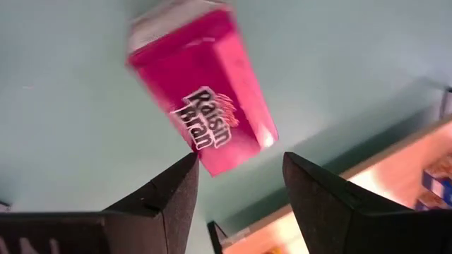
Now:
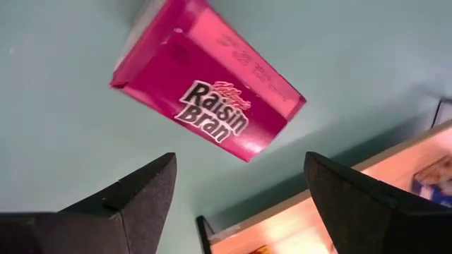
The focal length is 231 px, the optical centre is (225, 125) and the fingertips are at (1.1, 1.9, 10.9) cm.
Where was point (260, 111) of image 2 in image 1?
[244, 132]
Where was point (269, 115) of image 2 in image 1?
[249, 137]
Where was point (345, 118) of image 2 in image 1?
[346, 117]
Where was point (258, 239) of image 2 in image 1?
[269, 241]
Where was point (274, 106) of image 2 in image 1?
[254, 130]
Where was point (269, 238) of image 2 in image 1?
[279, 239]
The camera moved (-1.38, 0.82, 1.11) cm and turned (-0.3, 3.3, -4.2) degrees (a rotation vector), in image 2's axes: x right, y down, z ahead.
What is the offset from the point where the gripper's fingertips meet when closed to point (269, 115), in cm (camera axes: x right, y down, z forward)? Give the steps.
Same point in image 1: (249, 137)
Lens distortion: small
Corrected for the turn = (249, 137) rotated by (0.3, -3.3, 4.2) degrees = (235, 137)
Disparity in x = 235 - 269 = -34 px
Pixels from centre = 235 - 225 = 10 px
Depth = (focal length * move right - pixels from centre * move ahead) / disparity = (231 * (-1.38) - 10 * 1.11) / (-34) = (-318.78 - 11.1) / (-34) = -329.88 / (-34) = 9.7 cm
Right of the camera = (x - centre x) * depth / focal length = (269 - 225) * 9.7 / 231 = 1.8 cm
Down from the camera = (y - centre y) * depth / focal length = (115 - 125) * 9.7 / 231 = -0.4 cm
Offset = (right, down, depth) - fingertips = (1.8, -0.4, 9.7) - (1.1, 1.9, 10.9) = (0.7, -2.3, -1.2) cm
Between the fingers? no
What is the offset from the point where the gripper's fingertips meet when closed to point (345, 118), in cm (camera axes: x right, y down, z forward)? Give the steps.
Same point in image 1: (346, 117)
Lens distortion: small
Corrected for the turn = (346, 117) rotated by (0.3, -3.3, 4.2) degrees = (330, 124)
Disparity in x = 330 - 345 = -15 px
Pixels from centre = 330 - 225 = 105 px
Depth = (focal length * move right - pixels from centre * move ahead) / disparity = (231 * (-1.38) - 105 * 1.11) / (-15) = (-318.78 - 116.55) / (-15) = -435.33 / (-15) = 29.0 cm
Right of the camera ~ 15.2 cm
Down from the camera ~ -0.9 cm
Offset = (right, down, depth) - fingertips = (15.2, -0.9, 29.0) - (1.1, 1.9, 10.9) = (14.1, -2.8, 18.1) cm
Between the fingers? no
